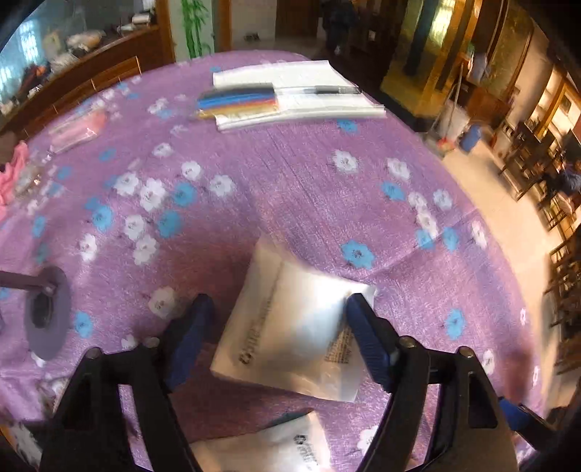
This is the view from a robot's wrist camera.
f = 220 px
<question>What distance is the purple flowered tablecloth located at [291, 182] from the camera at?</question>
<answer>17.3 cm</answer>
<question>Any idea how far the white soft packet located at [294, 327] is from the black pen located at [327, 90]?</question>
<answer>28.2 cm</answer>
<question>If I drew a straight line from the point at [342, 231] to the purple flowered tablecloth located at [291, 182], how long would it be?</question>
<answer>5.6 cm</answer>
<question>farther from camera: the black pen located at [327, 90] or the point at [243, 258]?</question>
<answer>The black pen located at [327, 90]</answer>
<question>Estimate the camera's range to the point at [308, 397].</question>
<answer>9.9 cm</answer>
